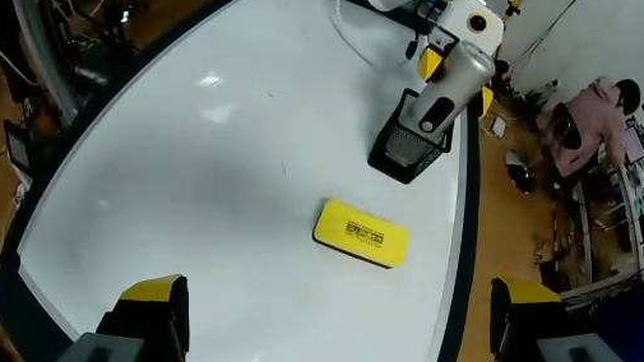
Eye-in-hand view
Based on the photo, the length of the eraser is estimated at 4.5 inches.
The eraser lies at roughly 11.8 inches from the camera.
From the lens, the probe is about 10.3 inches away.
